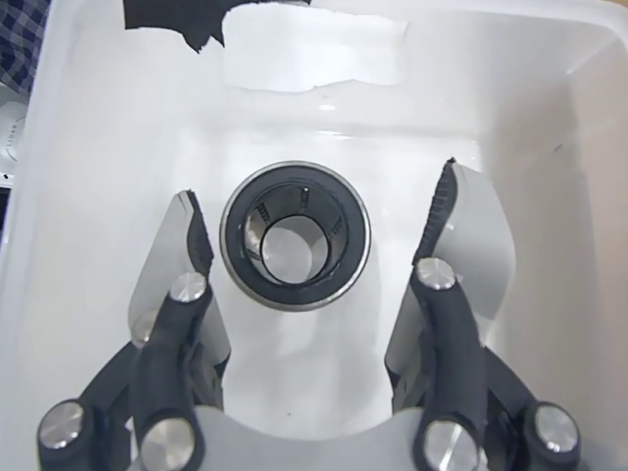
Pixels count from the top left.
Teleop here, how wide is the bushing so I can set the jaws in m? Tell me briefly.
Close to 0.049 m.
